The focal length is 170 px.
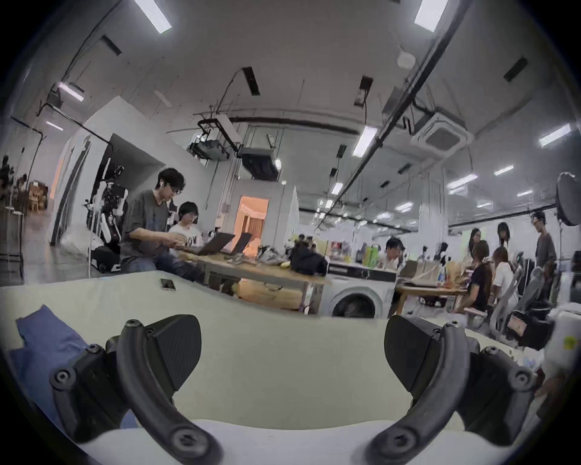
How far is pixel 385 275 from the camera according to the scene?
3.813ft

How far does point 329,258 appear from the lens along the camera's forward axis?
1.333m

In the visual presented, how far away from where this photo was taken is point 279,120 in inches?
141.59

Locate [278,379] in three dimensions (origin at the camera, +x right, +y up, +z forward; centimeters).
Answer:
(-3.1, -36.6, 33.1)

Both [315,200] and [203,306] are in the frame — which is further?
[315,200]

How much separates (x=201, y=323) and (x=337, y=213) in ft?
27.922

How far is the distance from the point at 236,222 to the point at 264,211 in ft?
3.734

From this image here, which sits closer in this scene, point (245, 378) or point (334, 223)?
point (245, 378)

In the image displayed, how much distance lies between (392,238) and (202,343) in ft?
6.878

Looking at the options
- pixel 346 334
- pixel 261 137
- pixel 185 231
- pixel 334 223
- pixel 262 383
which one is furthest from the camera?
pixel 334 223

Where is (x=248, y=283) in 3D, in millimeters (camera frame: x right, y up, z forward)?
(-436, -517, 1687)

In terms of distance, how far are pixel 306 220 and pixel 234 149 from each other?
4.691 m

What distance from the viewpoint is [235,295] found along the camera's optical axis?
1.313 m

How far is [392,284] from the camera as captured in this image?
114.7cm

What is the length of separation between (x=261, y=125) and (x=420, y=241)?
751.1 centimetres

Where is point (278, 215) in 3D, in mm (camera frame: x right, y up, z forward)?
(-435, 638, 6255)

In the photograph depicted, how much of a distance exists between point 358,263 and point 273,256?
26.30 inches

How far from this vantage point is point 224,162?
18.732 ft

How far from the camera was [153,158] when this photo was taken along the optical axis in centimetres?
320.9

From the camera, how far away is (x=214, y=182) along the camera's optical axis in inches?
222.18

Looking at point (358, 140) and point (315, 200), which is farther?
point (315, 200)

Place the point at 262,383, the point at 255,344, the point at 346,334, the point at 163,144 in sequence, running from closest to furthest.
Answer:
the point at 262,383 → the point at 255,344 → the point at 346,334 → the point at 163,144

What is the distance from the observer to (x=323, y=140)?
611.4 centimetres
